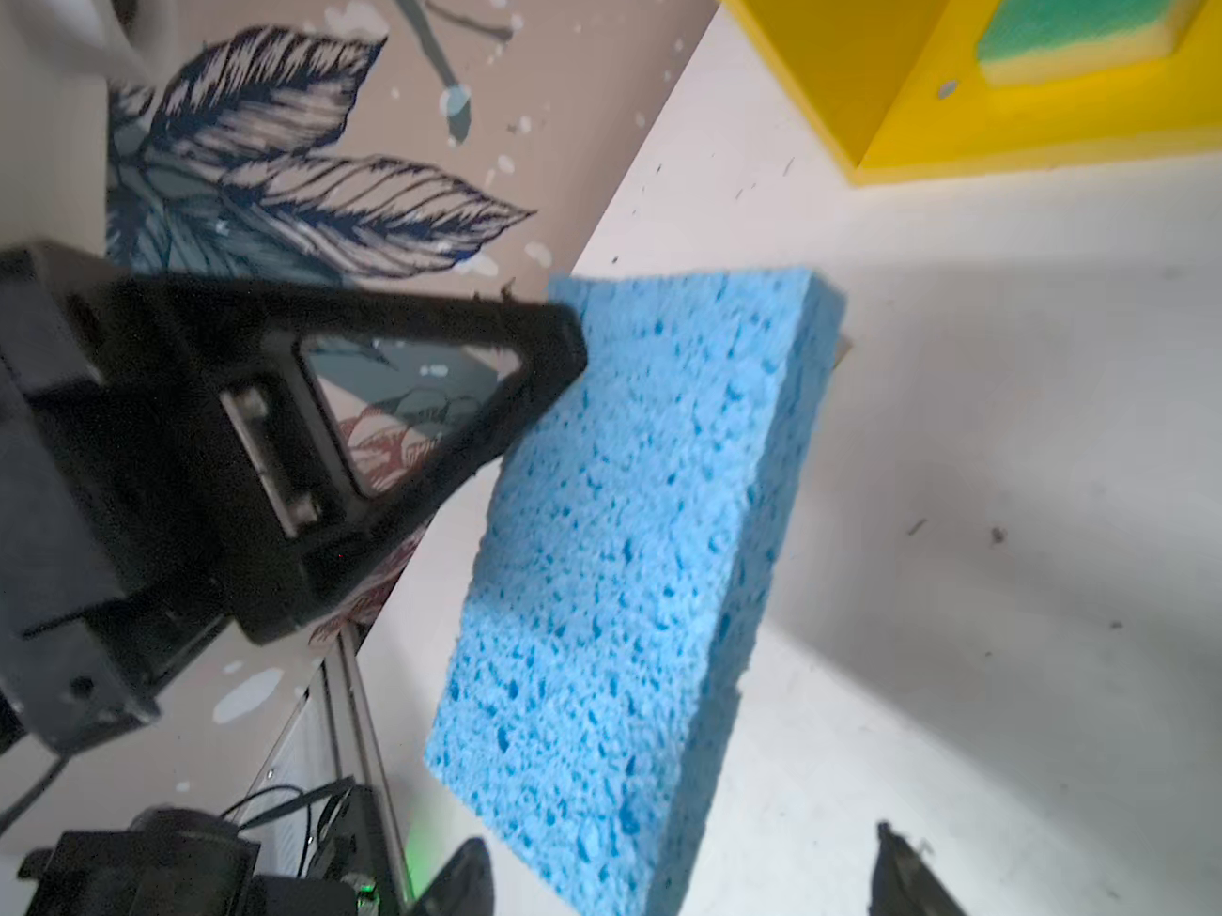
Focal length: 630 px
The true length of the blue sponge at (643,496), not its pixel size, is twelve centimetres.
Measured from the camera, the green sponge at (1094,10) is twenty-two centimetres away.
